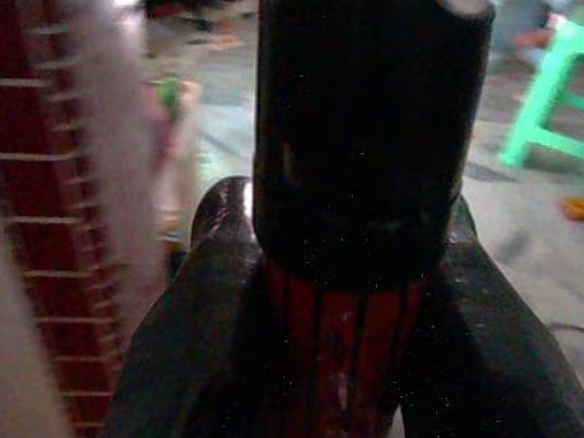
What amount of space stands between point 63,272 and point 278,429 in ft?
1.13

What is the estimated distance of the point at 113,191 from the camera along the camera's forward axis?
37.7cm

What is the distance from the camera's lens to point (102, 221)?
367 millimetres

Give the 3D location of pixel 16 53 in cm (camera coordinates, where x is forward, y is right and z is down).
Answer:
(27.9, -14.5, -8.7)

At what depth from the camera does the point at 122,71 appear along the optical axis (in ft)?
1.28

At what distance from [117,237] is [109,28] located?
146 millimetres

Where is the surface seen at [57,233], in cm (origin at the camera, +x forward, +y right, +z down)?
(36.2, -15.6, 0.9)

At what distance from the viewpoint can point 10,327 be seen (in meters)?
0.42

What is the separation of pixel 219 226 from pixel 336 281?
0.02m

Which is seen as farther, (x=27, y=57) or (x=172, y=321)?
(x=27, y=57)

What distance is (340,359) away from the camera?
6.8cm

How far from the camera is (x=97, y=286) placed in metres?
0.40

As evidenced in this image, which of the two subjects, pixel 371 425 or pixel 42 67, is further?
pixel 42 67

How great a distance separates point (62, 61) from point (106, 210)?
0.11m

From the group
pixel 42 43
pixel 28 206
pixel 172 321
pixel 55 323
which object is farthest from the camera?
pixel 55 323

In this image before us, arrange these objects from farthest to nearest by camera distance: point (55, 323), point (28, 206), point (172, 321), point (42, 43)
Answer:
point (55, 323), point (28, 206), point (42, 43), point (172, 321)

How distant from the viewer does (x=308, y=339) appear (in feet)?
0.22

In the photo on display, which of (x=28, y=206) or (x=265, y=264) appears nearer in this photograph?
(x=265, y=264)

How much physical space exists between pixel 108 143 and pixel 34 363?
0.694 feet

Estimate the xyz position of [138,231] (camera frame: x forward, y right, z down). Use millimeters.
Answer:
(469, -132, 10)

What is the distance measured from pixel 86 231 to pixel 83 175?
0.05 metres

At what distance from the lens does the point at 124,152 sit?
40.6 cm

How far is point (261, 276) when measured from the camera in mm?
67
